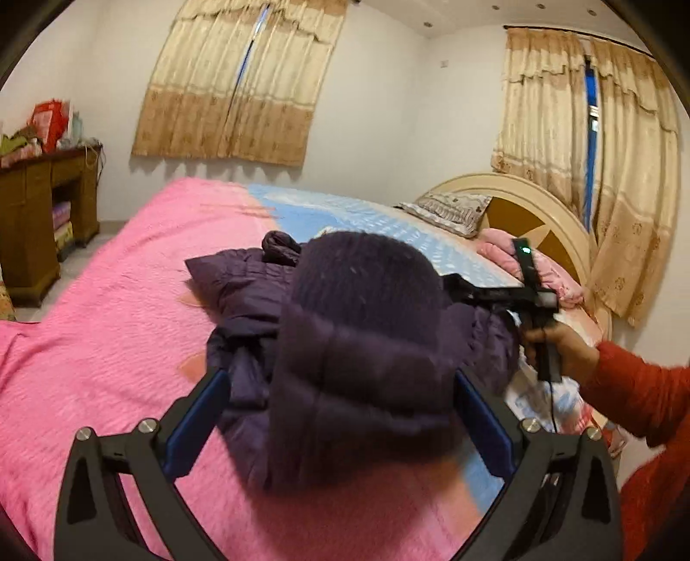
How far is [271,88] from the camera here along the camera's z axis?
161.6 cm

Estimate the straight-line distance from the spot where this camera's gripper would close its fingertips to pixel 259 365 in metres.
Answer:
0.120

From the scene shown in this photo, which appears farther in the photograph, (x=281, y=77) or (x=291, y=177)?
(x=291, y=177)

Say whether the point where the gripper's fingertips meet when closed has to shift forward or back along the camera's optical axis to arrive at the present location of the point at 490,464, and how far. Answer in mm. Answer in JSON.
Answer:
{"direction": "back", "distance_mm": 66}

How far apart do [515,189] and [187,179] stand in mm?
1947

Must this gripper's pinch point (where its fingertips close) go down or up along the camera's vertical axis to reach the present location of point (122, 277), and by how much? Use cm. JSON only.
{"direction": "up", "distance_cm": 5.6}

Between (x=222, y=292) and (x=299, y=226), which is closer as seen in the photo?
(x=222, y=292)

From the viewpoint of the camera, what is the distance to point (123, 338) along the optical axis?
0.682ft

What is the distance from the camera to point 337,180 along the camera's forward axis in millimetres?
2324

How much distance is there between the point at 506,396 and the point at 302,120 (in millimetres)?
2293

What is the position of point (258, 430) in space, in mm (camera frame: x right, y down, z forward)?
(-57, 104, 177)

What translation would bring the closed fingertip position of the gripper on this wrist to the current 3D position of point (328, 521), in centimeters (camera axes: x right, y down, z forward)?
(-0.4, 12.0, 0.0)

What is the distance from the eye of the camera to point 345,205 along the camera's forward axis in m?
1.306

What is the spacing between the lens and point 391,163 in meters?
2.395

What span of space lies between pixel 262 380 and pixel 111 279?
10.62 inches

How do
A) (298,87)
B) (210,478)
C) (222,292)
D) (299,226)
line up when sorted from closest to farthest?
(210,478), (222,292), (299,226), (298,87)

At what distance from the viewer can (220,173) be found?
1899mm

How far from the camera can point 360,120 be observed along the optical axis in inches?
80.87

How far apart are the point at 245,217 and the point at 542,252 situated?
1578 mm

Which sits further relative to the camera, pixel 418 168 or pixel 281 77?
pixel 418 168

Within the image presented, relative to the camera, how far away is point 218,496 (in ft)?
0.427

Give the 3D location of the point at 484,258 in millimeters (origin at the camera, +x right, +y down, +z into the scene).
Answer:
(718, -166, 1112)

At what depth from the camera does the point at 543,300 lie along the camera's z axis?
0.269 metres

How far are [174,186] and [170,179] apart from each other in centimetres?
115.6

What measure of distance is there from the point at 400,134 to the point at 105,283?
2.705 metres

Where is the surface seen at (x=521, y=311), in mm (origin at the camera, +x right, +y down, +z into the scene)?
(256, 26, 298)

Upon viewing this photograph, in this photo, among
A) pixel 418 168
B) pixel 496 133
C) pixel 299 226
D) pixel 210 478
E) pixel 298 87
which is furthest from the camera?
pixel 418 168
